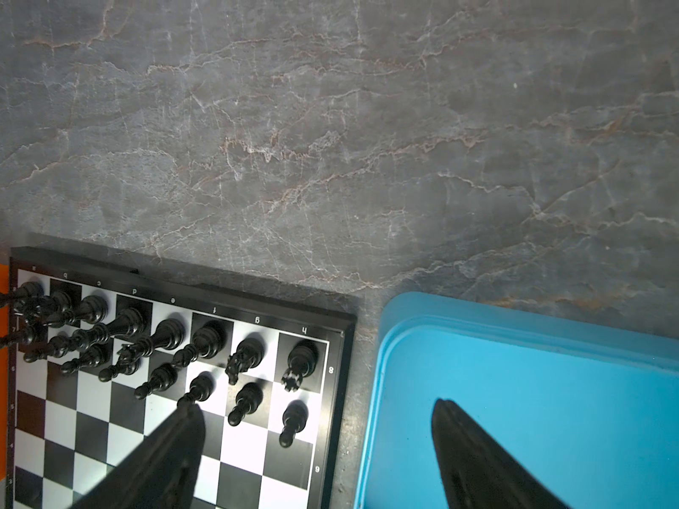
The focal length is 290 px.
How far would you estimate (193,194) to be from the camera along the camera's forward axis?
19.7cm

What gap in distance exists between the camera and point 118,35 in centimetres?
19.5

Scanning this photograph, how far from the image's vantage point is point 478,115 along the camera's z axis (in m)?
0.169

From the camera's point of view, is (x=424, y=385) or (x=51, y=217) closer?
(x=424, y=385)

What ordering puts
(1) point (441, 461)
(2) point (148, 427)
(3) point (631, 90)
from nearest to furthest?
1. (1) point (441, 461)
2. (3) point (631, 90)
3. (2) point (148, 427)

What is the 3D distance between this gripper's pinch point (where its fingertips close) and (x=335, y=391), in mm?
88

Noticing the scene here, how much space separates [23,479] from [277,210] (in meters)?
0.310

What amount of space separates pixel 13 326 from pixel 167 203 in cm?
16.5

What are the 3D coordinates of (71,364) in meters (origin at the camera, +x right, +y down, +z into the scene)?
(-0.186, 0.072, 0.182)

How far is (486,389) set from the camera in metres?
0.179

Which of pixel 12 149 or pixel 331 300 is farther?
pixel 12 149

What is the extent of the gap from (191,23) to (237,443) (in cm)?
27.1

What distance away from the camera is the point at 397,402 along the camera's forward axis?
0.186 meters

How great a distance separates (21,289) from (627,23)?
410 mm

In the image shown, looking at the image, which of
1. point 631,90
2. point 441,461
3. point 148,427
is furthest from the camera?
point 148,427

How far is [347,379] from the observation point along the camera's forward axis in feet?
0.624

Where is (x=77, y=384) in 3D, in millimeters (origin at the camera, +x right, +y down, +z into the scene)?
(-204, 94, 205)

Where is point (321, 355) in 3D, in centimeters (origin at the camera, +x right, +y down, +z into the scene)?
(-1.2, 5.8, 17.6)

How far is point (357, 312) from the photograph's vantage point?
0.617 feet

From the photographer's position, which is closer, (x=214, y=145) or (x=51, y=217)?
(x=214, y=145)

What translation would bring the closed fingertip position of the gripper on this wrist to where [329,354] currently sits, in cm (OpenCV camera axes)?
(0.2, 0.8, 8.1)

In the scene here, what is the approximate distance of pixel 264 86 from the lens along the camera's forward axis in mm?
184

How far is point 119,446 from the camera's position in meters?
0.204

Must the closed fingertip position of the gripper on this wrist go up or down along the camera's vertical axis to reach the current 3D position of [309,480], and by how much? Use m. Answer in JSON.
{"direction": "down", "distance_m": 0.087}

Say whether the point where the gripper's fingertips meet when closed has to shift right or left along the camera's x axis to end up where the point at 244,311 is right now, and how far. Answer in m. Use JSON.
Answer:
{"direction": "left", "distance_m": 0.053}

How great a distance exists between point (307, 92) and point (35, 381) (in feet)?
0.982

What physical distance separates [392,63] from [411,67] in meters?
0.012
